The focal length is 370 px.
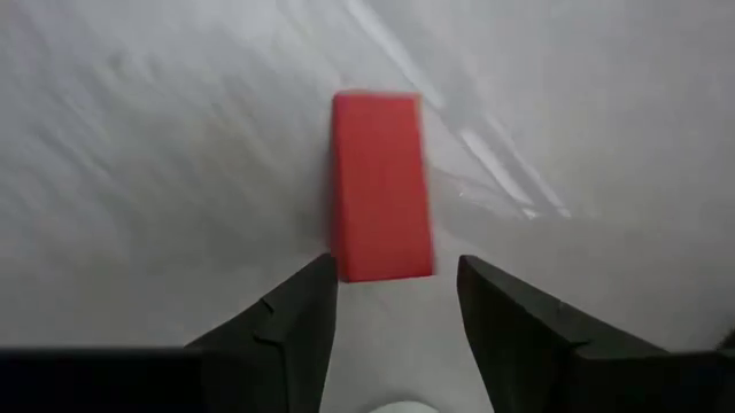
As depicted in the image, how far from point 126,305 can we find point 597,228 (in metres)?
0.18

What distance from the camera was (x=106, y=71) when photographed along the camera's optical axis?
0.10 meters

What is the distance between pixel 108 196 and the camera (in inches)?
4.40

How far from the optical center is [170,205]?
0.12 meters

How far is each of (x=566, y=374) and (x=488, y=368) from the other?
0.03 m

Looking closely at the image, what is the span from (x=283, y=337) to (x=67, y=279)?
95mm

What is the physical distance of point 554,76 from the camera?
13.9 cm

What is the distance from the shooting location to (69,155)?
107 millimetres

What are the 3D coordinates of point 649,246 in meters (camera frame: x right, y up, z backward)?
(0.130, -0.018, -0.170)

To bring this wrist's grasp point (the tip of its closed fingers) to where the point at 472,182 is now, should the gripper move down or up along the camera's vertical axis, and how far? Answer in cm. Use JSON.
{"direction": "up", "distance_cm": 2.7}

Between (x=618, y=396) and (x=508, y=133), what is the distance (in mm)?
105

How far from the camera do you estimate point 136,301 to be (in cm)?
12.0

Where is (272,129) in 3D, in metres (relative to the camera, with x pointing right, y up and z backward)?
(-0.030, 0.025, -0.119)

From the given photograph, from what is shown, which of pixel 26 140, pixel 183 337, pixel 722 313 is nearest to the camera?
pixel 26 140

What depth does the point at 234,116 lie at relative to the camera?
11.6cm

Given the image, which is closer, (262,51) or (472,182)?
(262,51)

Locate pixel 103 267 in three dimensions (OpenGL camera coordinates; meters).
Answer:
(-0.082, -0.019, -0.116)

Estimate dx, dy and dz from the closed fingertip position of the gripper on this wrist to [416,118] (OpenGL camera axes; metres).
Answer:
(0.005, 0.045, -0.005)

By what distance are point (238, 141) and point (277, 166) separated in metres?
0.01

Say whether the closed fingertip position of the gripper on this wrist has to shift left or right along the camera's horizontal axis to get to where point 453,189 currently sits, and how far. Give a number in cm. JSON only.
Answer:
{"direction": "right", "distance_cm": 2.2}

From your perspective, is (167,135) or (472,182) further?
(472,182)

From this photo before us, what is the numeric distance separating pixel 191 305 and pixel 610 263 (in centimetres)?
17.4

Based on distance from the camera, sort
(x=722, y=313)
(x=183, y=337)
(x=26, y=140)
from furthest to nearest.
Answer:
(x=722, y=313)
(x=183, y=337)
(x=26, y=140)

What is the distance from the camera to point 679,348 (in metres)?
0.19

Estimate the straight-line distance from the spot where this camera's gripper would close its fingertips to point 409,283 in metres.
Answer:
0.04

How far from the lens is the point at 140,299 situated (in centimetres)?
12.1
